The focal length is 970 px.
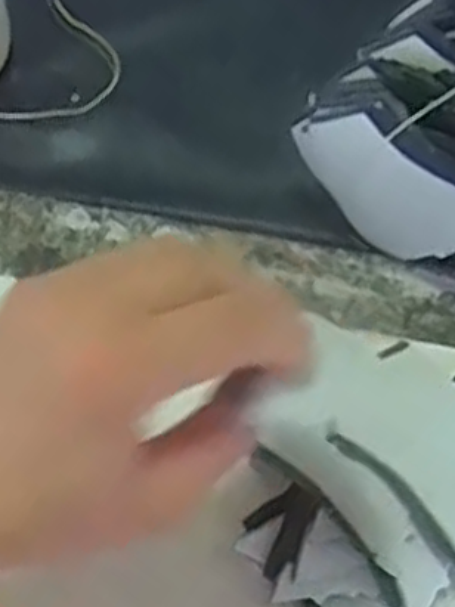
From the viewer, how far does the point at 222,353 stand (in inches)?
10.45

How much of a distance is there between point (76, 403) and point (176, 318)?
0.115 feet

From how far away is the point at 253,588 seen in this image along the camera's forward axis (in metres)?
0.369

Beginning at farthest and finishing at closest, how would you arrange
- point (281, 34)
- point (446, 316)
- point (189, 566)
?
point (281, 34)
point (446, 316)
point (189, 566)

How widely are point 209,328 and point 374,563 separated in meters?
0.153

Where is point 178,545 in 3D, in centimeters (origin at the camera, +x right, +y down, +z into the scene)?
(-1.9, 9.5, 37.3)

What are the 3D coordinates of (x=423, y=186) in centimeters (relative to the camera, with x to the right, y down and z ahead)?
(8.1, -4.8, 42.0)

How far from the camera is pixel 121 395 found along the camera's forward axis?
25.3cm

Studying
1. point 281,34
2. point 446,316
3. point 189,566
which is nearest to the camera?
point 189,566

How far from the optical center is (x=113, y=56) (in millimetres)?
537

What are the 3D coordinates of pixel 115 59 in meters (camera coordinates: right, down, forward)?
(-0.061, -0.131, 0.534)

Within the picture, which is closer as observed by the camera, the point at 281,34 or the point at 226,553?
the point at 226,553

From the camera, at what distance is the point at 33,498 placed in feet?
0.847

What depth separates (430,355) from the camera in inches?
16.66

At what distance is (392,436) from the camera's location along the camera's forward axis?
394 mm

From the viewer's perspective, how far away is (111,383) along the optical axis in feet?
0.823

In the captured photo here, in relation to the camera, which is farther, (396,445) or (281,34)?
(281,34)

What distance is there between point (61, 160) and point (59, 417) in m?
0.267

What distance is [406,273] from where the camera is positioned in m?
0.449

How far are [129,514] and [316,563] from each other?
0.409ft

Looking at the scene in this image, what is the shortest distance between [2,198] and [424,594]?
0.851 ft

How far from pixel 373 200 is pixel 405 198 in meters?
0.015

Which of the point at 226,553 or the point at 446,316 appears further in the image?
the point at 446,316
